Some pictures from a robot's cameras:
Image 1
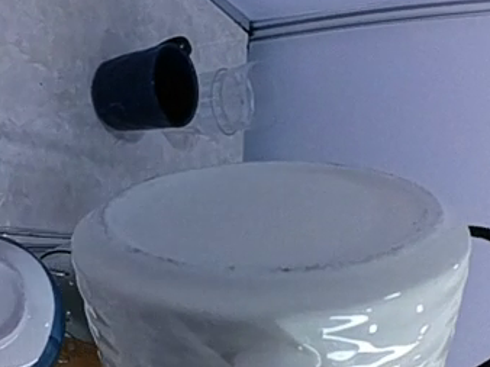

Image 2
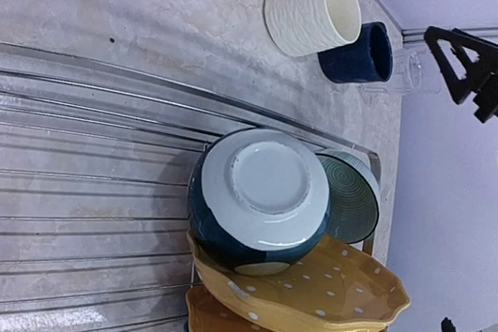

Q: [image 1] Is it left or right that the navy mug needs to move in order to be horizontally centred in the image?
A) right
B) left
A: A) right
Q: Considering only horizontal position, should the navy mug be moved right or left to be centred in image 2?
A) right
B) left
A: B) left
